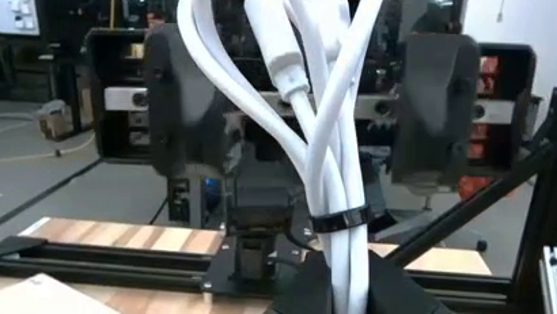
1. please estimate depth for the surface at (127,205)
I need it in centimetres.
about 288.5cm
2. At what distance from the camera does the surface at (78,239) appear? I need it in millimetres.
about 713mm
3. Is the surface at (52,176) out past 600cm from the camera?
no
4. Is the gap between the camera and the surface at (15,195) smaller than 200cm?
no
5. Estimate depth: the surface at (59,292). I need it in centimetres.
about 55.7cm
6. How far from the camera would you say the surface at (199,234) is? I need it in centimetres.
about 74.8cm
